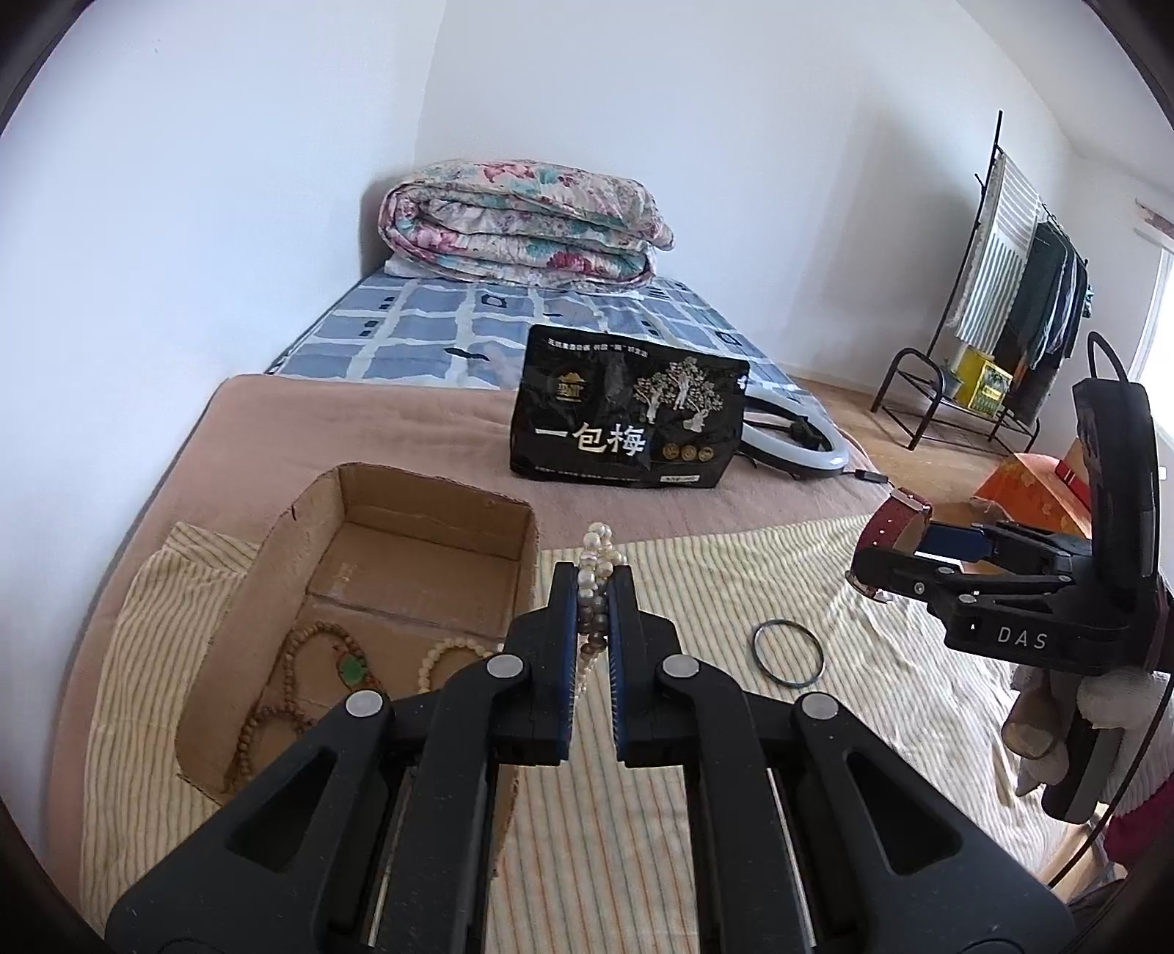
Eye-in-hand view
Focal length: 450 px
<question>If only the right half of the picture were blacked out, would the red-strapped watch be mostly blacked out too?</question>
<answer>yes</answer>
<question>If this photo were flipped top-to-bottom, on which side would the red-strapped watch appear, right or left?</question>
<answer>right</answer>
